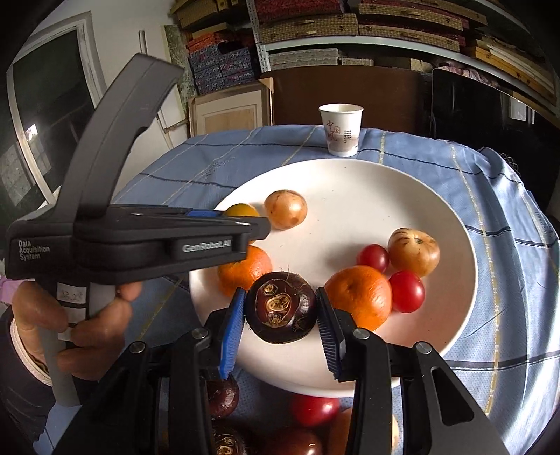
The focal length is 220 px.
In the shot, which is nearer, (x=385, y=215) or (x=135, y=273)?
(x=135, y=273)

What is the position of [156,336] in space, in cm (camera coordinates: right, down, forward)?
(-11.6, 9.1, 16.2)

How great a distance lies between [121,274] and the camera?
6.3 cm

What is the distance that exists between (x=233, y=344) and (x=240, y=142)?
1.538 ft

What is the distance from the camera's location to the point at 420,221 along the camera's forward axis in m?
0.194

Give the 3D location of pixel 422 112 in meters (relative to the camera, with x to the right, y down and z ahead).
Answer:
(0.705, -0.628, 0.764)

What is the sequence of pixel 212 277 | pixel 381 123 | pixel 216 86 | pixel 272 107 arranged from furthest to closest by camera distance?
pixel 216 86
pixel 272 107
pixel 381 123
pixel 212 277

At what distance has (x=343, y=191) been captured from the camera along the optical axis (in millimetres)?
250

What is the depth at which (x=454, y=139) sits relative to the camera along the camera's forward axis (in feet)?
2.314

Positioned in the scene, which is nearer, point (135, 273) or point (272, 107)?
point (135, 273)

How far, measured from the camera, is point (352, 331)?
0.255ft

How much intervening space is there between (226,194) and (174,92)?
141.9cm

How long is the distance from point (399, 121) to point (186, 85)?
1.432 metres

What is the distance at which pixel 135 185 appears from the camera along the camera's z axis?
400 millimetres

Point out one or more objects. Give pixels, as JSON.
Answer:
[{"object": "dark water chestnut", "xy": [281, 308]}]

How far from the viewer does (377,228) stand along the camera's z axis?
206 mm

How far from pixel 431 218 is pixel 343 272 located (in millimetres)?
135

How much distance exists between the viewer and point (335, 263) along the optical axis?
0.609ft
